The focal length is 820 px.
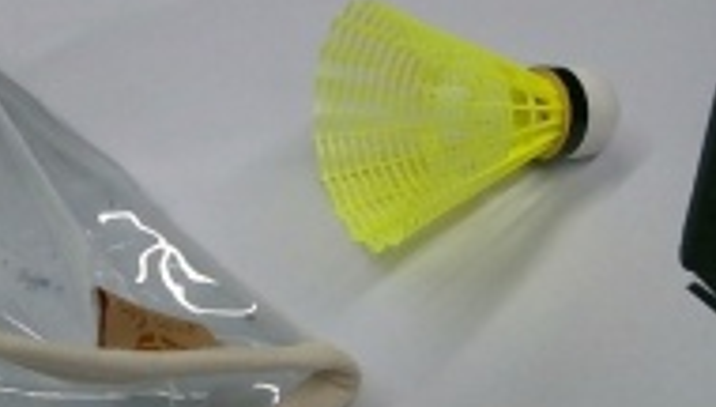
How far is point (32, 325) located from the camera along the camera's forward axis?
0.20 m

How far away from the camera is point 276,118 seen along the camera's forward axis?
0.27m

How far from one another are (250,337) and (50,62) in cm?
15.4

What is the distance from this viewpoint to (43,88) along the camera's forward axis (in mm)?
282

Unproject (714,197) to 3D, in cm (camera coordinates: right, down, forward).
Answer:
(3.6, -0.1, 9.2)

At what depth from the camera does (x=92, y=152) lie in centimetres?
25.5

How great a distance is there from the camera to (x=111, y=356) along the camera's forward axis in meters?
0.15

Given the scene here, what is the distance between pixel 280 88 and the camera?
27.8 cm

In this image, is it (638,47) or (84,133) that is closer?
(84,133)

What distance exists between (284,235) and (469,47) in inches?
2.80

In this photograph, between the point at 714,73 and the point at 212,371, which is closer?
the point at 212,371

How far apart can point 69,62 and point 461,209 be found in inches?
6.22

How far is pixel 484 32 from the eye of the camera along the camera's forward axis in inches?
11.82

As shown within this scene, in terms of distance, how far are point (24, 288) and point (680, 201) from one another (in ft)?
0.58

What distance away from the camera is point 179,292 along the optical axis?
0.21 m

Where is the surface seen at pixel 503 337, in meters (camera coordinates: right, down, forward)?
(0.033, 0.031, 0.203)

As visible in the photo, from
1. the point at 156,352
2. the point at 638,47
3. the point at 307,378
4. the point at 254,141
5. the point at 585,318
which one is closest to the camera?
the point at 156,352

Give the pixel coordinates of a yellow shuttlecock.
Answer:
[450,118]
